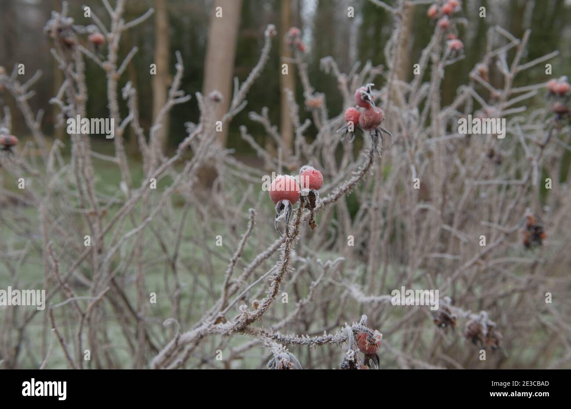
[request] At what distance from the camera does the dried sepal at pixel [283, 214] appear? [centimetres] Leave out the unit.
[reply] 43.3
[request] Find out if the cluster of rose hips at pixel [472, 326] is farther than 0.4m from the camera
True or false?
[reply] True
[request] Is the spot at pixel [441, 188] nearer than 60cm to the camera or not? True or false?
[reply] False
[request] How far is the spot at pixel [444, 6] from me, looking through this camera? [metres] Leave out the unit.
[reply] 0.878
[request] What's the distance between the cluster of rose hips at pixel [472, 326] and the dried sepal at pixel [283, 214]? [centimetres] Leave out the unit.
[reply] 36.0
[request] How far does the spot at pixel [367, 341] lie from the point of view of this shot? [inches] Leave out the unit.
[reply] 19.5
